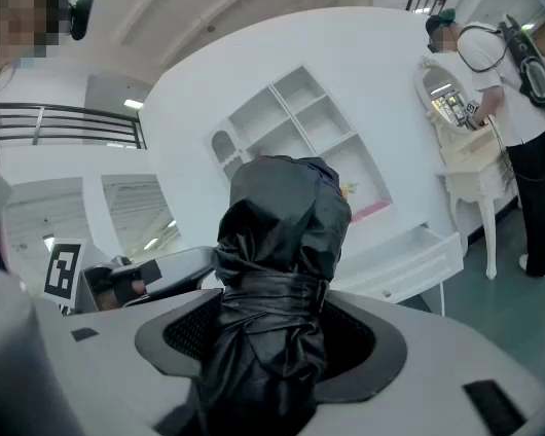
distance the folded black umbrella @ (280, 287) to the surface at (140, 143): 307.1 centimetres
d(the surface at (245, 274), the surface at (207, 315)): 3.7 centimetres
shallower of the folded black umbrella @ (280, 287) and the surface at (225, 129): the folded black umbrella @ (280, 287)
camera-to-surface at (210, 109) distance: 136.0 centimetres
